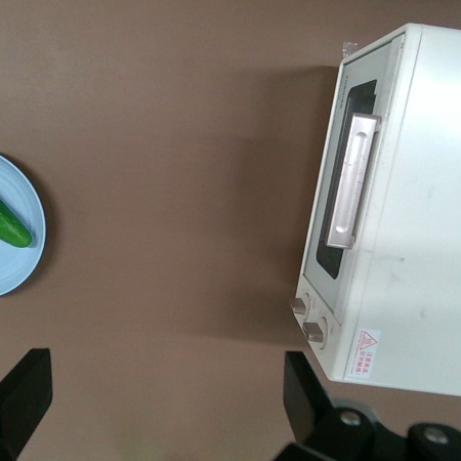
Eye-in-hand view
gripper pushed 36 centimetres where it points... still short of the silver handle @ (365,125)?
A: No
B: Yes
A: No
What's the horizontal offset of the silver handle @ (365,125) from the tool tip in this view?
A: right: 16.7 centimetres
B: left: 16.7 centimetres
A: right: 16.7 centimetres
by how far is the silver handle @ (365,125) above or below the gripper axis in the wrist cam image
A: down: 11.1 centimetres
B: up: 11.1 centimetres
B: up: 11.1 centimetres
